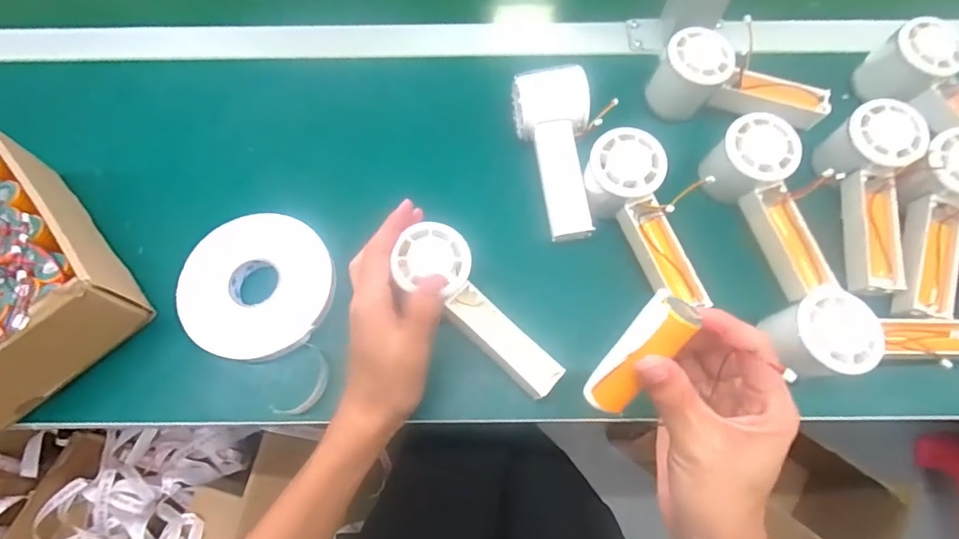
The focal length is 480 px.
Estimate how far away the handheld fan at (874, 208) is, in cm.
39.4
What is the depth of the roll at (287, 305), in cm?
39.0
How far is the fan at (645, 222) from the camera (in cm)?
37.6
